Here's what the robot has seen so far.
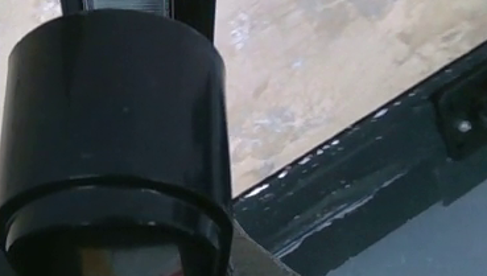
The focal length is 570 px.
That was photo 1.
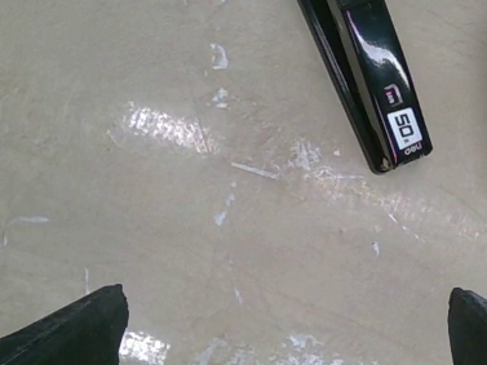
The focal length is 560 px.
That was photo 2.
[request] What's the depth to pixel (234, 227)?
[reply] Approximately 311 mm.
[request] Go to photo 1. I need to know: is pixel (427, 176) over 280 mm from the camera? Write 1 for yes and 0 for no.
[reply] 1
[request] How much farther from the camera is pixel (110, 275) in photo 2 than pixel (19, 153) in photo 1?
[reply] 220 mm.
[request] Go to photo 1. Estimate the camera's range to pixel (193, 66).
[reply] Approximately 104 mm.
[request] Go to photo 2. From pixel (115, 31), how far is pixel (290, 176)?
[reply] Approximately 122 mm.
